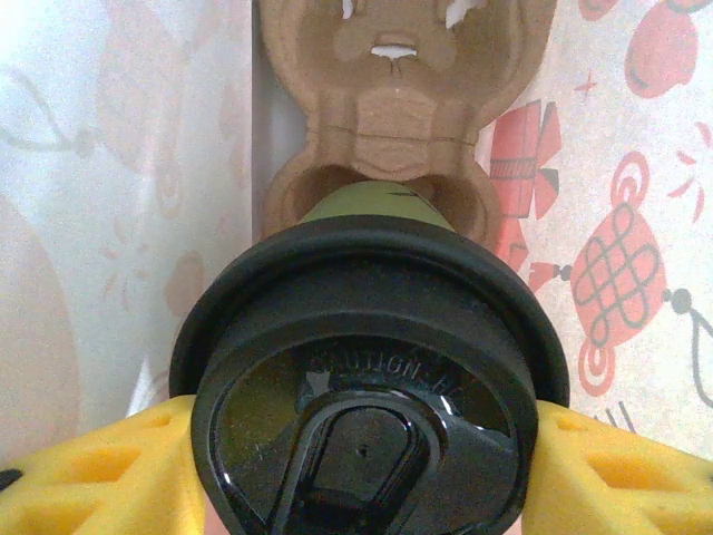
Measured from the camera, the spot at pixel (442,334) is 0.071 m away.
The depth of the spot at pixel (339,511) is 0.089 m.
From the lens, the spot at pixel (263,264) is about 0.084 m away.
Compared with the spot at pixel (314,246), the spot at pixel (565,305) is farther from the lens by 0.056 m.
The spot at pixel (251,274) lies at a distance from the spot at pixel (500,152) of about 0.148 m.
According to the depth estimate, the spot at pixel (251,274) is 0.085 m from the camera.
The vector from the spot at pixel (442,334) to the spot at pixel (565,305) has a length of 0.086 m.
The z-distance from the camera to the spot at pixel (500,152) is 0.193 m.
